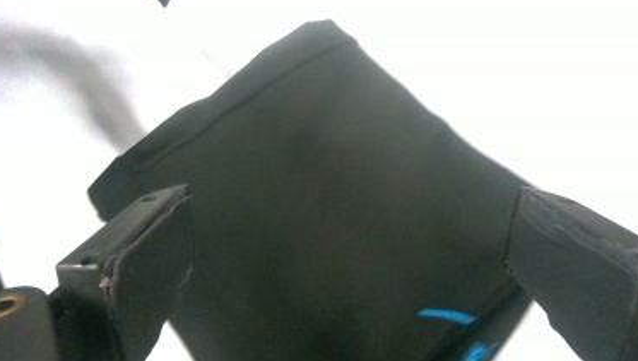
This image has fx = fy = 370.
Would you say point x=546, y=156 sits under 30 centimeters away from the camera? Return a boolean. true
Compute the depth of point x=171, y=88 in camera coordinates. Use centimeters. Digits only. 26.0
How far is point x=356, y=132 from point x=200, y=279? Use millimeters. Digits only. 120
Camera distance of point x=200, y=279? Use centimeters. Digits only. 18.3
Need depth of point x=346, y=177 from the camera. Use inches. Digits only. 8.3
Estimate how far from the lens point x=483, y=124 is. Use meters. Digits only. 0.238
